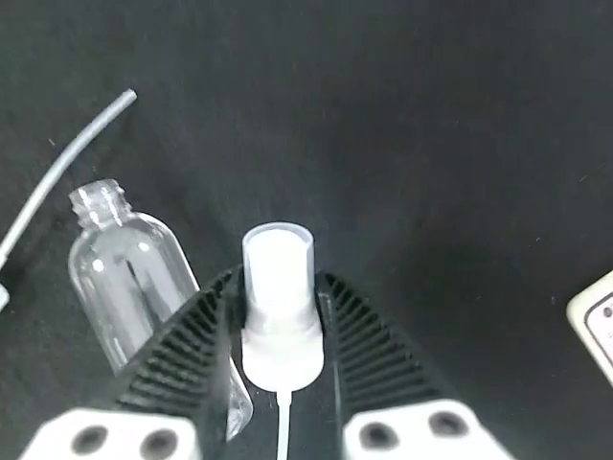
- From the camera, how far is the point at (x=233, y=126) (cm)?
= 19.1
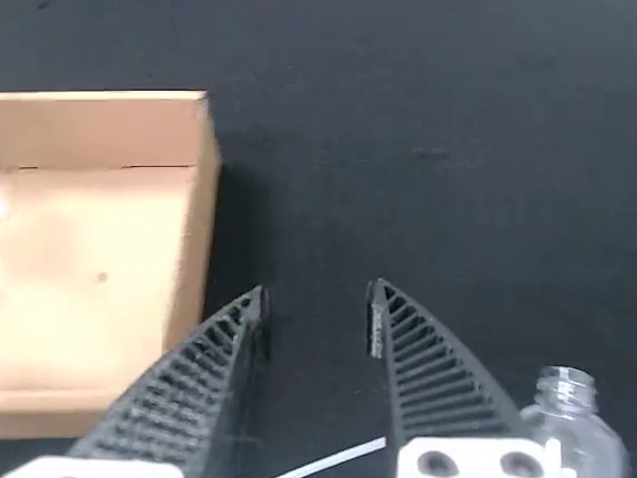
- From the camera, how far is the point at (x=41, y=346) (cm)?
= 23.2
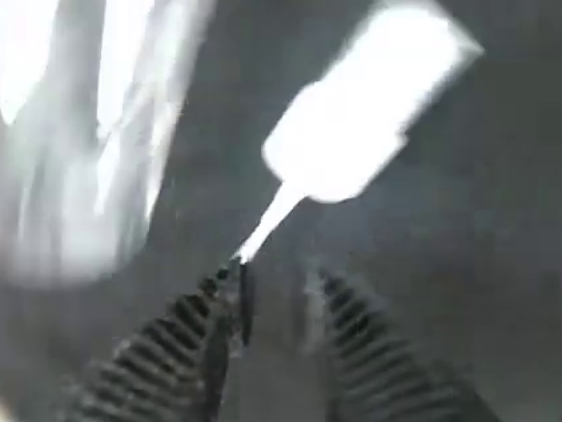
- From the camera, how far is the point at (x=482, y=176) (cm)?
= 14.5
